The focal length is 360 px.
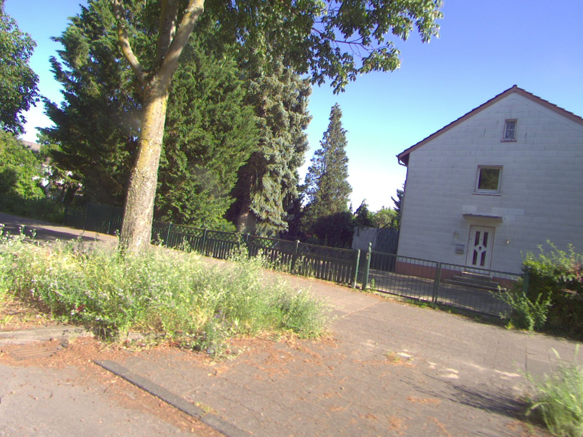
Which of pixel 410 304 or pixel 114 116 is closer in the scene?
pixel 410 304

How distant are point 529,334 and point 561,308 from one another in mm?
1125

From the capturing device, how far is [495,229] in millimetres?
15974

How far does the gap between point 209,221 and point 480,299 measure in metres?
11.7

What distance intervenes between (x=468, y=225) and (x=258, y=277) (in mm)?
14164

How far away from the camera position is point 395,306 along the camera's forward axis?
26.6ft

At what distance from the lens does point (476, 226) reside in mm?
16358

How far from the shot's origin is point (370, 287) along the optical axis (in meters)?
11.2

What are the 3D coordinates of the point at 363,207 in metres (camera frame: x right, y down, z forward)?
(5.98, -0.92, 29.85)

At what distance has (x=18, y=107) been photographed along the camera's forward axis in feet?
52.1

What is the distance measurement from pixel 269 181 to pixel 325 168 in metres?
10.4

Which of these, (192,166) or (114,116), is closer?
(114,116)

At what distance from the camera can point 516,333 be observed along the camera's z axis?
22.7 feet

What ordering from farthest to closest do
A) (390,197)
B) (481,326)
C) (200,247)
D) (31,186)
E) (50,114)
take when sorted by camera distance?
(390,197) > (31,186) > (50,114) > (200,247) > (481,326)

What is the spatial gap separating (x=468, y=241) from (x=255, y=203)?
1080 centimetres

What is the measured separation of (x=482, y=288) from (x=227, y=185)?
11.4 m

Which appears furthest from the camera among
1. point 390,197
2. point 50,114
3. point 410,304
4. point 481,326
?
point 390,197

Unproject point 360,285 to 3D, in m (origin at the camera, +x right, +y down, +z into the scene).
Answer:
(1.88, 1.76, 9.79)

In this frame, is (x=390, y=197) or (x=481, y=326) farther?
(x=390, y=197)

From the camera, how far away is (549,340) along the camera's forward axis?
21.8 ft

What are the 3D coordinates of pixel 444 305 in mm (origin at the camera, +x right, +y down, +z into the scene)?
(3574, 1967, 8383)

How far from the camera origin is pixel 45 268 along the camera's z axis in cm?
511

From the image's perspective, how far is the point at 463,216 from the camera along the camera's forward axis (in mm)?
16425
